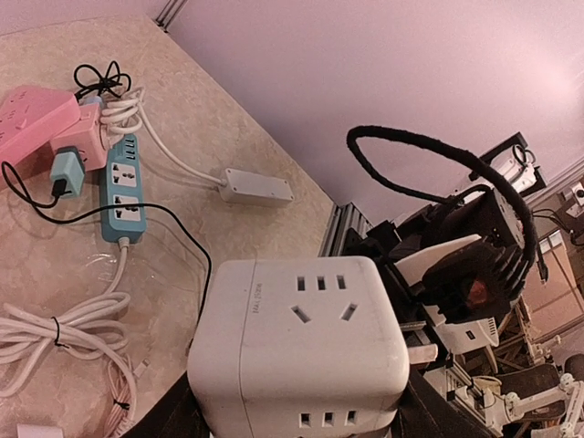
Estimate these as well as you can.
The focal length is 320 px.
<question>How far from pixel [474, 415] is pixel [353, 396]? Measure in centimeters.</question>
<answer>approx. 104.3 centimeters</answer>
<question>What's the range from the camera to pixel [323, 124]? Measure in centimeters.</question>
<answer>approx. 79.2 centimeters</answer>
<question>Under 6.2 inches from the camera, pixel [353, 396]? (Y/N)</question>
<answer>Y</answer>
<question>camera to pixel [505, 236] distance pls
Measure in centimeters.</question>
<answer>approx. 21.5 centimeters</answer>
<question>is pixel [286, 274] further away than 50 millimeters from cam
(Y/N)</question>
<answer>Y</answer>
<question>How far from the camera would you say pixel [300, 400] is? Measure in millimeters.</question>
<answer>approx. 71 millimeters</answer>
